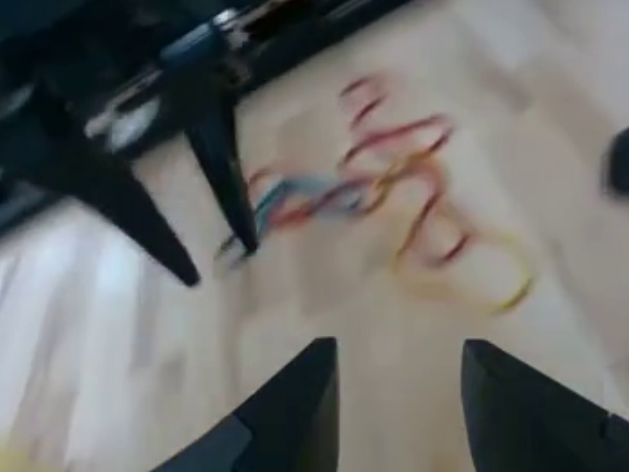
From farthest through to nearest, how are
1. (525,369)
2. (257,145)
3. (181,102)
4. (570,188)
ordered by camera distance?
1. (257,145)
2. (570,188)
3. (181,102)
4. (525,369)

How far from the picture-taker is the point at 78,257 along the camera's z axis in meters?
0.530

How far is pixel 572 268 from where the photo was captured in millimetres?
272

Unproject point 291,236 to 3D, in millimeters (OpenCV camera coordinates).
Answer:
(-15, 0, 396)

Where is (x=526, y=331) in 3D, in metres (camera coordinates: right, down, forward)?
(0.098, 0.044, 0.262)

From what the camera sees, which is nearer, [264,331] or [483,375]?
[483,375]

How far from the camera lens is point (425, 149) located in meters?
0.384

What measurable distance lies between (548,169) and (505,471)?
26.9cm

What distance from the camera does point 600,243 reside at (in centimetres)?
27.3

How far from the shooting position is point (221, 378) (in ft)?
1.124

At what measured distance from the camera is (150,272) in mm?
456

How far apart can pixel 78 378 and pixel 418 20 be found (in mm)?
389

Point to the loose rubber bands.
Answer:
[382, 192]

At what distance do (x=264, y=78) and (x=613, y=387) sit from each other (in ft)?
1.422

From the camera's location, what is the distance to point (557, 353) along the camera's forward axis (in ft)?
0.813

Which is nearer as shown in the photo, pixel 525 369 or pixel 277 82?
pixel 525 369

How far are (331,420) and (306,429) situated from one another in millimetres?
18

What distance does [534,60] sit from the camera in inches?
15.29
